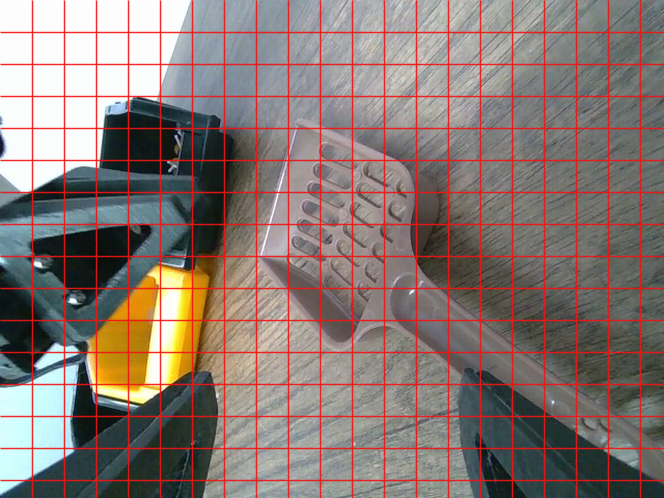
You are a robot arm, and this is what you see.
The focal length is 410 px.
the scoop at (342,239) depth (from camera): 21.4 centimeters
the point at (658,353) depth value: 10.7 centimeters
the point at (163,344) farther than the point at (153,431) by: 26.5 centimeters
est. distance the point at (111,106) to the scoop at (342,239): 30.3 centimeters
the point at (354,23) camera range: 22.0 centimeters
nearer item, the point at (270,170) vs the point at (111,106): The point at (270,170)
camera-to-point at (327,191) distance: 21.9 centimeters
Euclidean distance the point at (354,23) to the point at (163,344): 27.7 centimeters
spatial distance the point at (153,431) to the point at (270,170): 23.4 centimeters
